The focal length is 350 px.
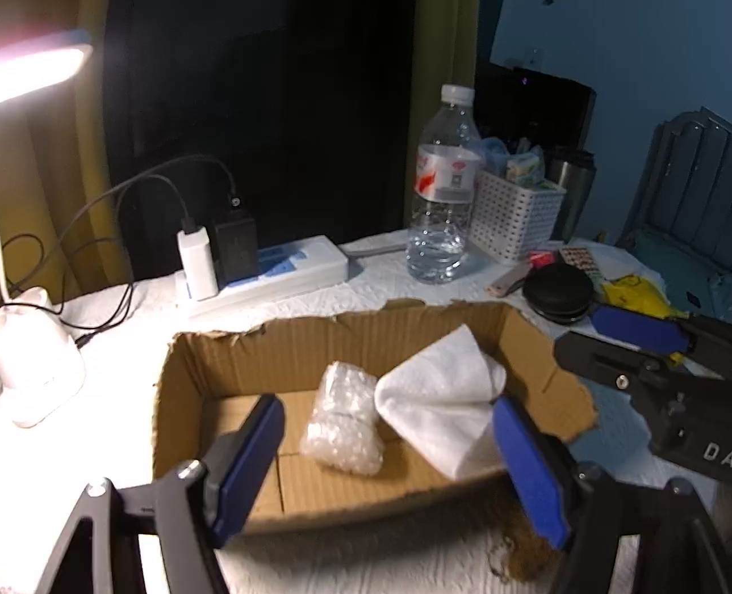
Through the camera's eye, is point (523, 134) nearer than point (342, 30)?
No

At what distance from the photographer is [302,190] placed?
847 mm

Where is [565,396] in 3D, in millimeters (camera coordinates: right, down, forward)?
(138, 68, 207)

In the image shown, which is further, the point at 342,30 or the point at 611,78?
the point at 611,78

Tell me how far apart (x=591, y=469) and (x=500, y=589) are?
0.156 metres

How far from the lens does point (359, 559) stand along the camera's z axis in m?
0.163

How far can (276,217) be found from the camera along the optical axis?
2.758ft

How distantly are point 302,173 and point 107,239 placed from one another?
0.522 m

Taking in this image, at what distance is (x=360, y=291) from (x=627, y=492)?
1.092ft

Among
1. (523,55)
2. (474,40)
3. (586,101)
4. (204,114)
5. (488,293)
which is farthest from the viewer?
(523,55)

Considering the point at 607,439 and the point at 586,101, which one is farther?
the point at 586,101

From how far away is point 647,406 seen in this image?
8.9cm

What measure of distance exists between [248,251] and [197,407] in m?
0.158

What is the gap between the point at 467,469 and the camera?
0.163m

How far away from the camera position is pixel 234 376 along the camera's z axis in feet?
0.780

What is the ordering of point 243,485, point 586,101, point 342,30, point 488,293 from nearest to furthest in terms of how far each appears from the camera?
point 243,485 < point 488,293 < point 342,30 < point 586,101

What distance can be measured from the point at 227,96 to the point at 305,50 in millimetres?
218

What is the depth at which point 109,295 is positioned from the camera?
324 millimetres

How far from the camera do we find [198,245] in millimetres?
286

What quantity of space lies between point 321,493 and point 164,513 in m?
0.161

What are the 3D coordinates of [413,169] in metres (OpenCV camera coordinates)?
(0.128, -0.359, 0.924)

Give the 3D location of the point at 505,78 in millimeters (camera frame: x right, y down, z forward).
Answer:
(657, -1077, 1352)

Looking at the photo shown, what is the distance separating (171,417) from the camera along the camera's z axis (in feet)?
0.584
